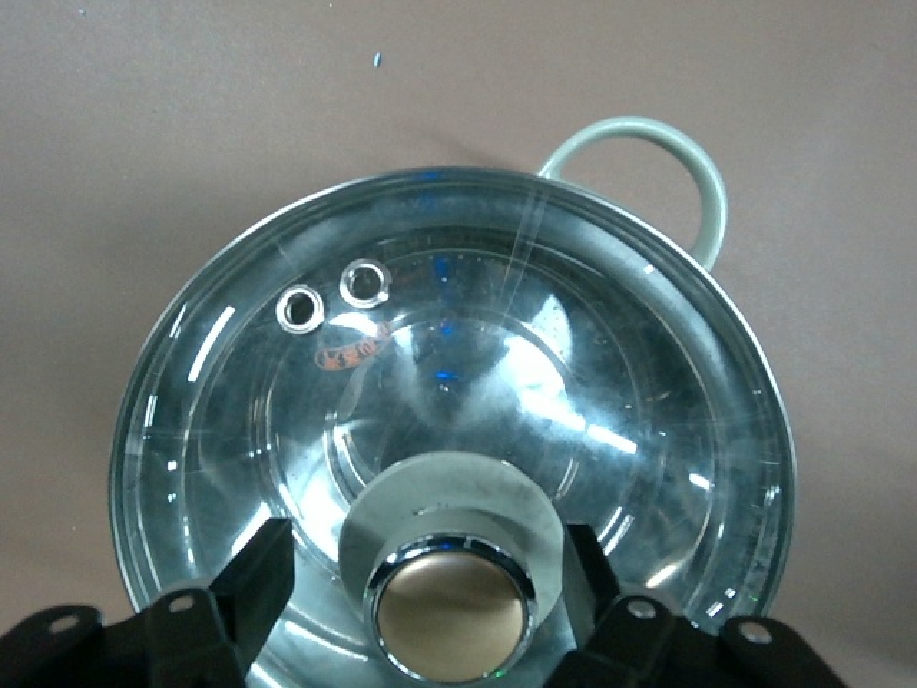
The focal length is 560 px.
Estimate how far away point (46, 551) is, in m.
0.34
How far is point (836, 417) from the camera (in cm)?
33.6
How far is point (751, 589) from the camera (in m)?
0.20
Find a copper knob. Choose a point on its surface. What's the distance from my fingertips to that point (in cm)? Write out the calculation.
Where the fingertips would meet: pixel (428, 560), depth ≈ 16.4 cm
Copper knob: pixel (447, 618), depth ≈ 13.6 cm
Ahead = object depth - fingertip depth = 13.6 - 16.4 = -2.8 cm
Right of the fingertips ≈ 0.7 cm
Down from the fingertips ≈ 0.4 cm
Straight-line distance = √(ahead² + right² + down²) = √((-2.8)² + 0.7² + 0.4²) = 2.9 cm
